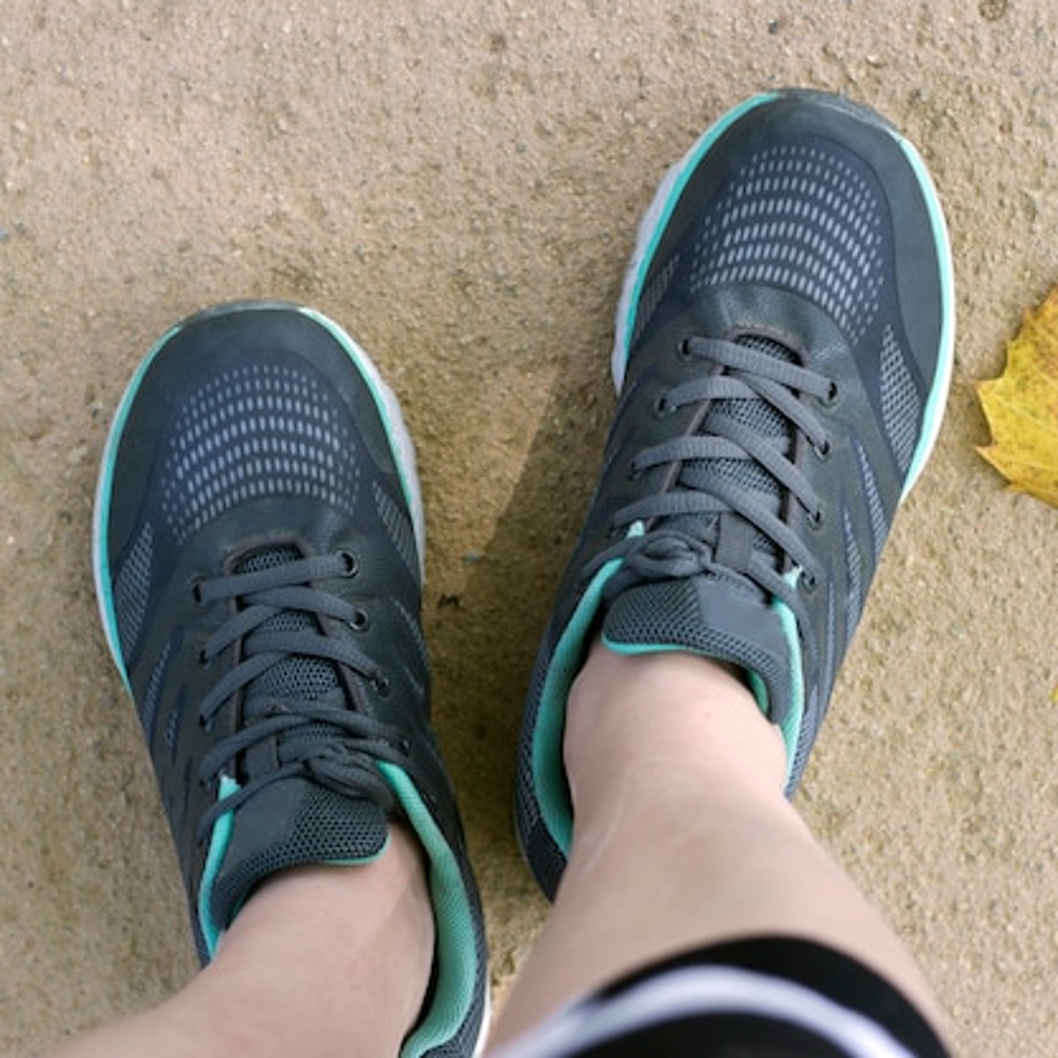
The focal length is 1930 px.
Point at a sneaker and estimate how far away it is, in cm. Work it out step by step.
Location: (752, 419)
Endpoints: (554, 891), (858, 107)
Apparent size = √((858 − 554)² + (891 − 107)²) = 841 px
Real size ≈ 25.9 cm
Distance = focal length × real size / apparent size = 1930 × 25.9 / 841 = 59.4 cm
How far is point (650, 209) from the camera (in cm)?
61.9
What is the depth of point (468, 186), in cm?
61.7
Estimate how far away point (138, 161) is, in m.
0.61
